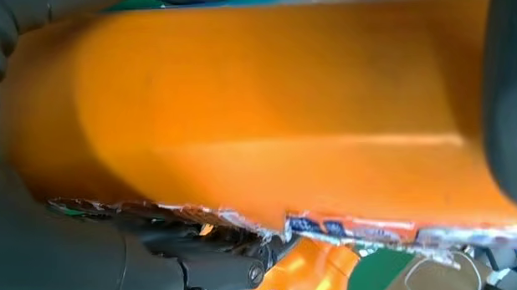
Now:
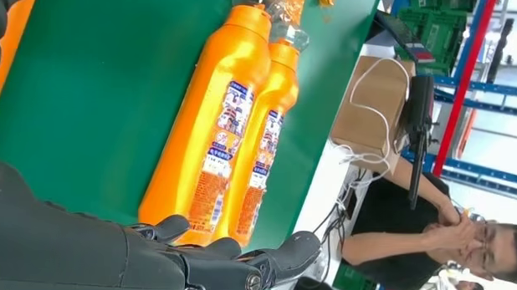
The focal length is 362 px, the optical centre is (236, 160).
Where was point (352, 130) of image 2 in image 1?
out of view
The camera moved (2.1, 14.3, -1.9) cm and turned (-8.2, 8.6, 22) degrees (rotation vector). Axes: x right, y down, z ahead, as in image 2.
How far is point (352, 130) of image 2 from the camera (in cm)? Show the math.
Match in image 1: out of view, so can't triangulate
Depth ≈ 77.1 cm
